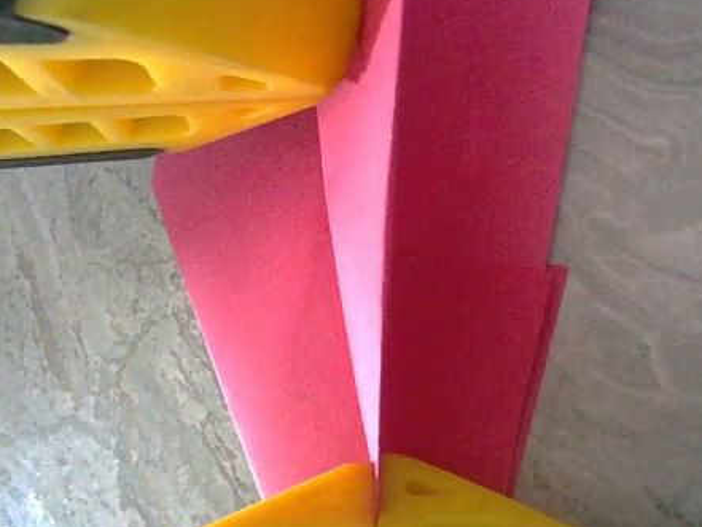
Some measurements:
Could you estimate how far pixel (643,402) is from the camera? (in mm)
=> Somewhere near 81 mm.
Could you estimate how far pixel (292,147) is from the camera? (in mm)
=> Somewhere near 122 mm.
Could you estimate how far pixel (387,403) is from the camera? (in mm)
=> Somewhere near 93 mm.
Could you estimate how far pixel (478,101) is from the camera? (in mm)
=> Somewhere near 92 mm.
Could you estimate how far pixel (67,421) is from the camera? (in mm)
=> Somewhere near 147 mm.
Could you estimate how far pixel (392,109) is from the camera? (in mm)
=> Somewhere near 92 mm.
